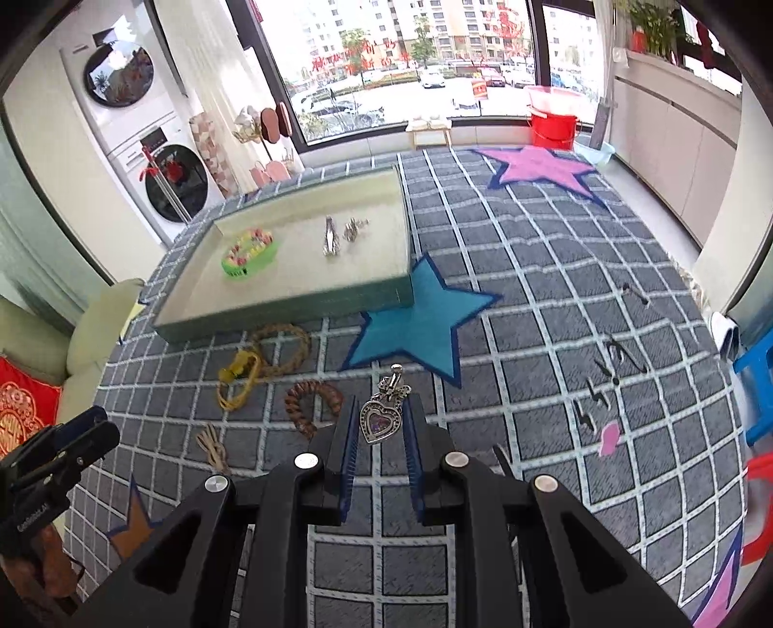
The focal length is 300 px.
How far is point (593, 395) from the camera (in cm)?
16.2
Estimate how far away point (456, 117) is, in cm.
155.1
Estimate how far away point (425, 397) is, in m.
0.19
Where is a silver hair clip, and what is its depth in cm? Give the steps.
Location: (379, 415)
Edges: (365, 439), (404, 384)
Size in the image = √((404 − 365)² + (439 − 384)²) = 67 px
Real size ≈ 3.1 cm
Depth = focal length × real size ÷ size in the image = 300 × 3.1 ÷ 67 = 13.9 cm
